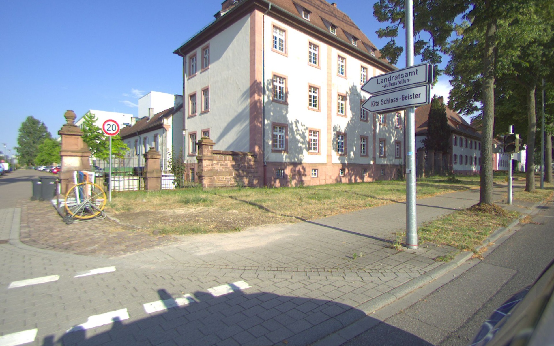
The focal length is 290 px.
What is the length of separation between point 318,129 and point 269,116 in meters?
5.16

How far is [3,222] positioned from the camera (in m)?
8.14

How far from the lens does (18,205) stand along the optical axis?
11.5 metres

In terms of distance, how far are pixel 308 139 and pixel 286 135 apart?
225cm

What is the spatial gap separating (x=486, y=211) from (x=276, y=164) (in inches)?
491

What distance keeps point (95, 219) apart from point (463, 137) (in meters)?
56.5

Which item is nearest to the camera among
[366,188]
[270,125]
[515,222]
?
[515,222]

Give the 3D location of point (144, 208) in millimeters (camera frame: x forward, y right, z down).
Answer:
(9705, -4344, 1278)

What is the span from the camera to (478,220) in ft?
26.5

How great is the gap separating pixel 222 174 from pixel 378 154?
1885 cm

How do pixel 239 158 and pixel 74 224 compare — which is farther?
pixel 239 158

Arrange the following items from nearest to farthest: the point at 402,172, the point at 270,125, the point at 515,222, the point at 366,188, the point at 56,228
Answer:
1. the point at 56,228
2. the point at 515,222
3. the point at 366,188
4. the point at 270,125
5. the point at 402,172

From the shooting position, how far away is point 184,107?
2582cm

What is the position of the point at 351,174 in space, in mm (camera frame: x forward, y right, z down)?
(25778, 7072, 452)

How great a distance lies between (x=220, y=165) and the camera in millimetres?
16428

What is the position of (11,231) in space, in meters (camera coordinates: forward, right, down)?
(7.19, -6.58, 1.48)

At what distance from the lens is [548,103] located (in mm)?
24058

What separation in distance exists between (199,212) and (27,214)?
18.7 feet

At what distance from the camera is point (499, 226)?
24.6ft

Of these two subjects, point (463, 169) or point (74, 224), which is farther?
point (463, 169)

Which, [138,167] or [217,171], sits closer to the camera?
[138,167]

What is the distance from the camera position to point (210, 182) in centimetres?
1590

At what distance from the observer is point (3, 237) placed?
656 cm
